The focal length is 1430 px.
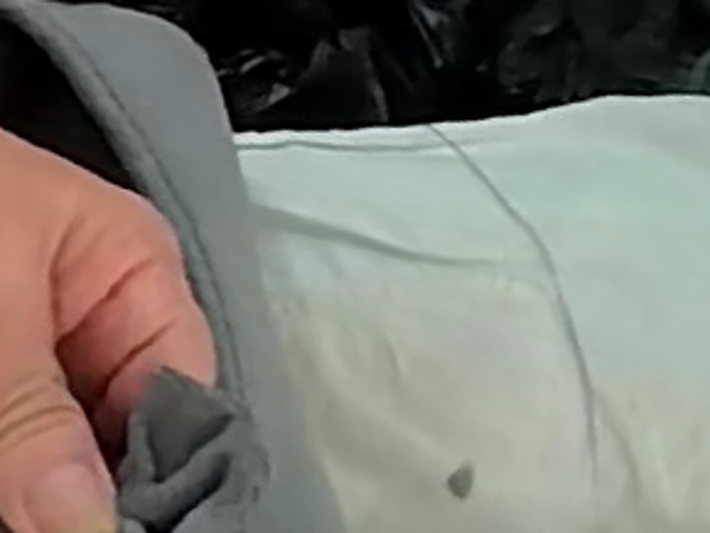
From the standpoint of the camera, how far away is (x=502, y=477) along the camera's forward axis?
41.4 cm

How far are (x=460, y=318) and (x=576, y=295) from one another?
0.033 metres

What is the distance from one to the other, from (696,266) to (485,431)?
0.261 ft

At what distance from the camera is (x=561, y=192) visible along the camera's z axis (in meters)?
0.439

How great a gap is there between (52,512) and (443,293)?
0.522ft

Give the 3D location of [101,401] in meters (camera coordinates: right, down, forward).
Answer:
(-0.054, 0.028, 0.304)

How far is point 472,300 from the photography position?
16.05 inches

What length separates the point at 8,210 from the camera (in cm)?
28.6

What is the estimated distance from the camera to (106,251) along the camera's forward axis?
0.968ft

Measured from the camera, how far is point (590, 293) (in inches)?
16.19

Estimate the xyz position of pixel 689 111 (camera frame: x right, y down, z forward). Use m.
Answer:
(0.111, -0.052, 0.477)

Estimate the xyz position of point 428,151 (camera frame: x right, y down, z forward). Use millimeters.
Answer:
(24, -37, 461)

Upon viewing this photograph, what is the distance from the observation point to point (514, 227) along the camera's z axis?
1.382 feet

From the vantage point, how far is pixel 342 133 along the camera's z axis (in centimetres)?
46.5

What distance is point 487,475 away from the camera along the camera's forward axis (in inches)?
16.25
